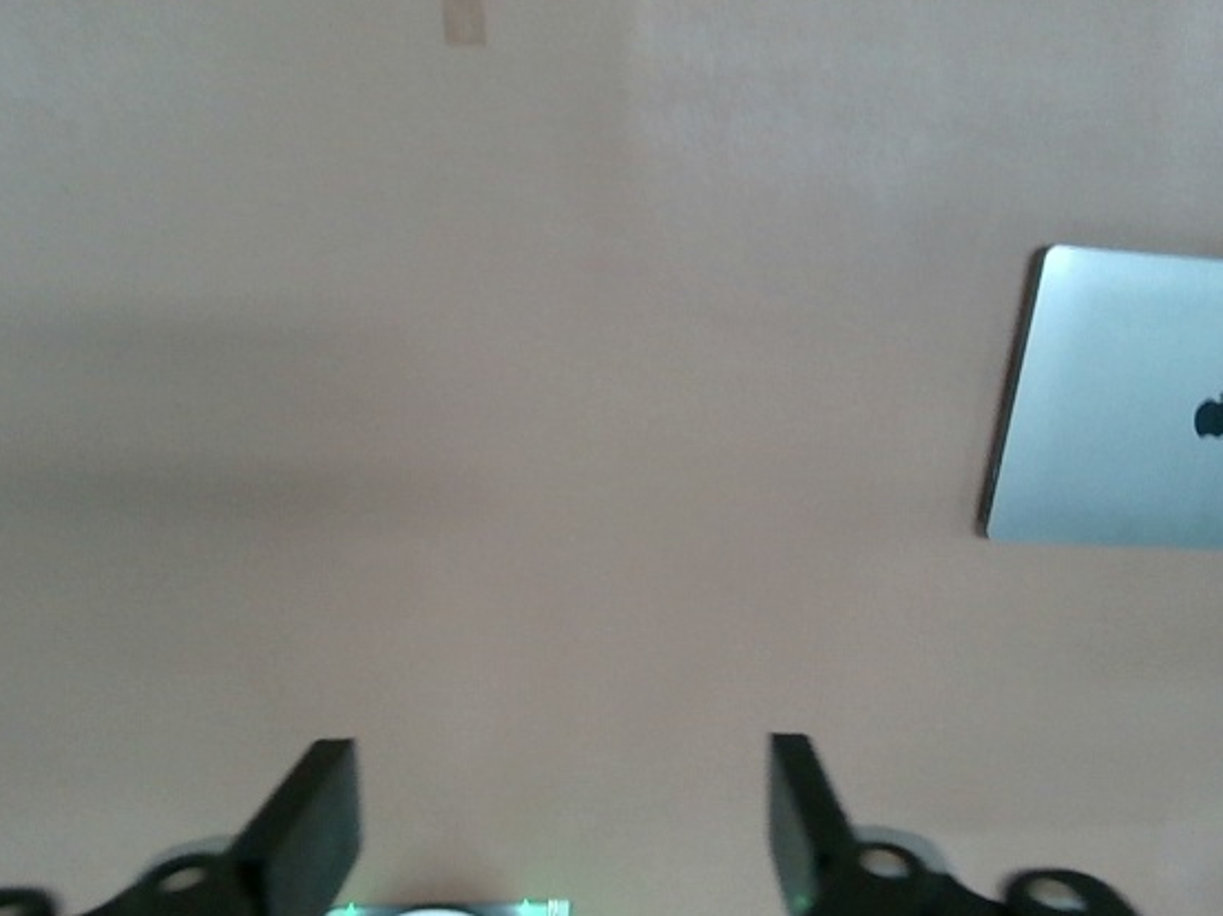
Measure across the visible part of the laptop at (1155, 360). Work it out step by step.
Physical size ≈ 21.4 cm
Edge pixels: (1149, 544), (1160, 254)
Size in pixels = sqrt((1160 - 1149)^2 + (544 - 254)^2) = 290 px
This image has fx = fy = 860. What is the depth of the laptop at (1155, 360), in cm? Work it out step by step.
Distance = focal length * physical size / size in pixels = 860 * 21.4 / 290 = 63.5 cm
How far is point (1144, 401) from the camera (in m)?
0.603
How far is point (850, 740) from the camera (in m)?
0.667
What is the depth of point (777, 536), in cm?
61.0
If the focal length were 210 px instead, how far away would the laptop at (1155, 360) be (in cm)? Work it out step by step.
Distance = focal length * physical size / size in pixels = 210 * 21.4 / 290 = 15.5 cm
